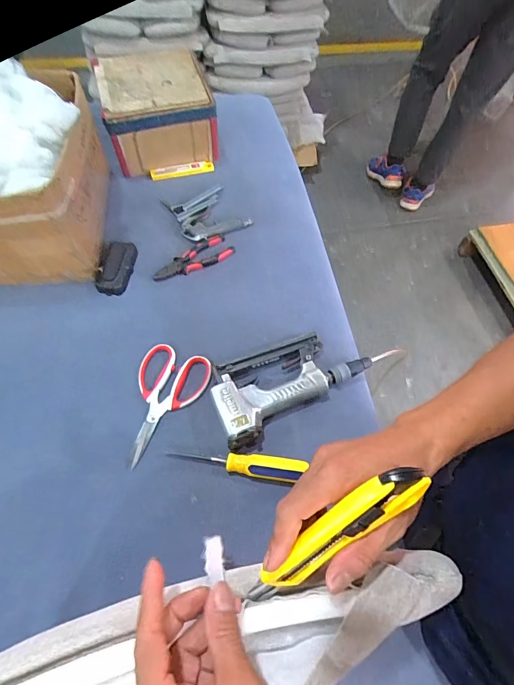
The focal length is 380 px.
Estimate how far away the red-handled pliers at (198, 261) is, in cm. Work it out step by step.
Edges: (153, 280), (233, 246)
Real size parallel to the image plane ≈ 16.0 cm
Apparent size = sqrt((233 - 153)^2 + (280 - 246)^2) = 87 px
Depth = focal length * real size / apparent size = 380 * 16.0 / 87 = 69.9 cm
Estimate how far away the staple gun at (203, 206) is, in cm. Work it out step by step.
Edges: (161, 202), (252, 223)
Real size parallel to the image plane ≈ 18.8 cm
Apparent size = sqrt((252 - 161)^2 + (223 - 202)^2) = 93 px
Depth = focal length * real size / apparent size = 380 * 18.8 / 93 = 76.8 cm
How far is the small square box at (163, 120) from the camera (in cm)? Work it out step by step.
Edges: (148, 51), (169, 172)
Real size parallel to the image plane ≈ 26.3 cm
Apparent size = sqrt((169 - 148)^2 + (172 - 51)^2) = 123 px
Depth = focal length * real size / apparent size = 380 * 26.3 / 123 = 81.3 cm
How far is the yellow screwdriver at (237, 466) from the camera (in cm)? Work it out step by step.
Edges: (167, 453), (303, 473)
Real size parallel to the image plane ≈ 19.1 cm
Apparent size = sqrt((303 - 167)^2 + (473 - 453)^2) = 137 px
Depth = focal length * real size / apparent size = 380 * 19.1 / 137 = 53.0 cm
